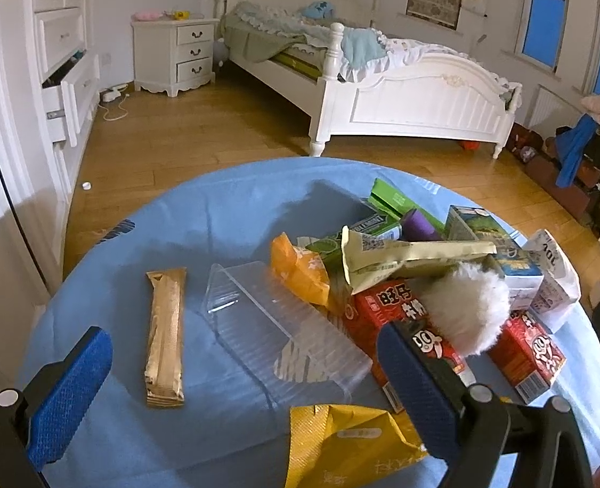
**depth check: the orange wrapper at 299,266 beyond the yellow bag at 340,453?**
yep

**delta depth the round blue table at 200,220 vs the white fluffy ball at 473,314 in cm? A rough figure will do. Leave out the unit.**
11

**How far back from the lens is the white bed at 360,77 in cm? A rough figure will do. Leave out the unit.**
136

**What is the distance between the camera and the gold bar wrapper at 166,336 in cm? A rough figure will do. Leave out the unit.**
19

